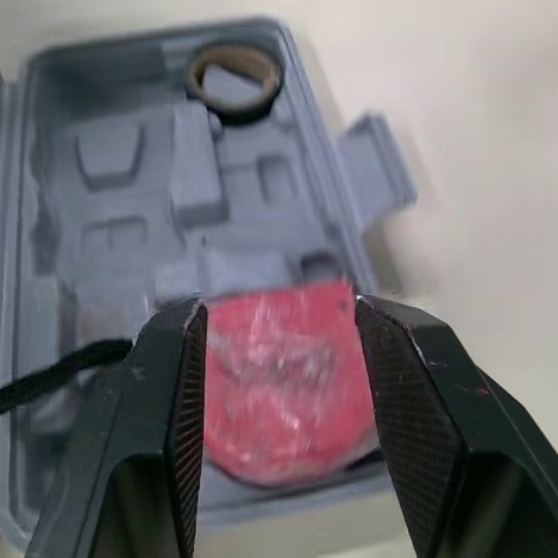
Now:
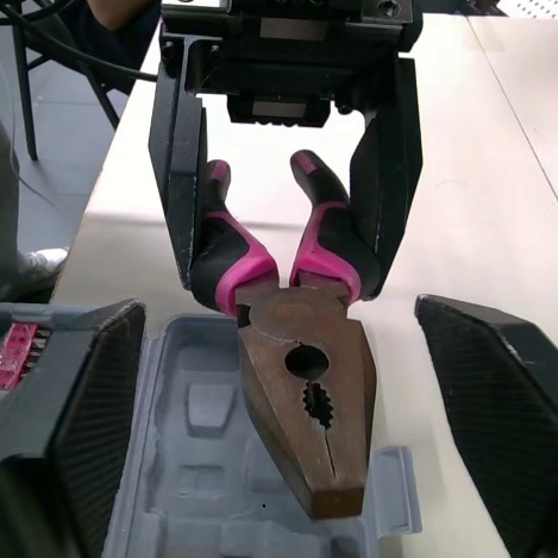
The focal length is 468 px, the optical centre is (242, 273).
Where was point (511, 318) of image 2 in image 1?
on the gripper
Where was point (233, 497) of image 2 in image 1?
[162, 244]
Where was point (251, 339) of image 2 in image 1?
moved
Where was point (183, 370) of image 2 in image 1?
[67, 122]
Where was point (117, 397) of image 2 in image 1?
on the gripper
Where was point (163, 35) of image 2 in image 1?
out of view
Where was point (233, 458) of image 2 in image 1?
[153, 201]
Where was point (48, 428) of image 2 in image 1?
on the gripper
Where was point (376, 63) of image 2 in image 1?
out of view
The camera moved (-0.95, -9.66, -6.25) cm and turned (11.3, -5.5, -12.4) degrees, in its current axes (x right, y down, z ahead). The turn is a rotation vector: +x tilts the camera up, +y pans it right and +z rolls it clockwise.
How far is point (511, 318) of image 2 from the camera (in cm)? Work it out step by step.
Match in image 1: it moves with the camera, so can't triangulate
Depth by eye ~ 8.0 cm
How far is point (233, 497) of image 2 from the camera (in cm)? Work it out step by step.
Match in image 1: (162, 244)
Lens distortion: small
Without the rotation = (162, 244) rotated by (-11.3, 5.5, 12.4) degrees = (205, 324)
Disparity in y = 324 - 497 = -173 px
Pixels from centre = 324 - 273 = 51 px
Depth = (focal length * move down - pixels from centre * move ahead) / disparity = (468 * (-9.66) - 51 * (-6.25)) / (-173) = (-4520.88 - (-318.75)) / (-173) = -4202.13 / (-173) = 24.3 cm
